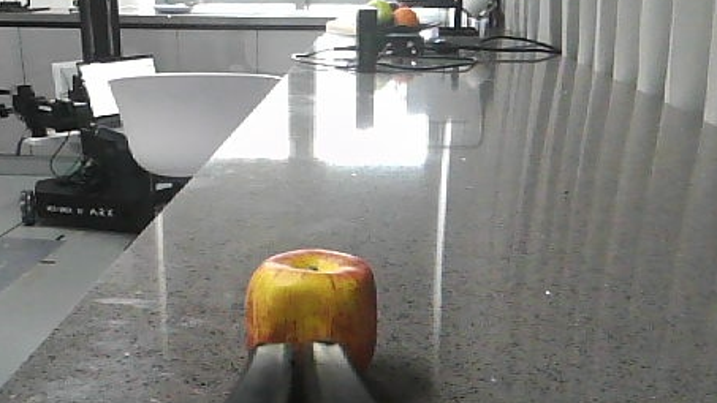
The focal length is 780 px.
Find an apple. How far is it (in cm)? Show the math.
Pixel: (314, 305)
Edge pixels: (246, 290), (377, 316)
Size in pixels = √((377 − 246)² + (316 − 290)²) = 134 px
Actual size ≈ 6.5 cm
Distance from the camera = focal length × actual size / size in pixels = 780 × 6.5 / 134 = 37.8 cm
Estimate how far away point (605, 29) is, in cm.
165.6
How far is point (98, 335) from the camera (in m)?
0.45
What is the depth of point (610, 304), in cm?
48.9
